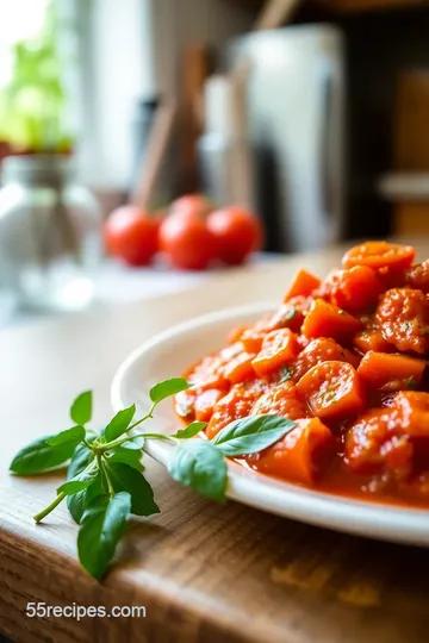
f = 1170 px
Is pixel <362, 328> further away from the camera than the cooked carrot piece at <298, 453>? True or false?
true
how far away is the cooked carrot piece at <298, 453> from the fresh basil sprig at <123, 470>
My estimate is 82 millimetres.
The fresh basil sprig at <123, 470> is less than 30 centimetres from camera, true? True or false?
false
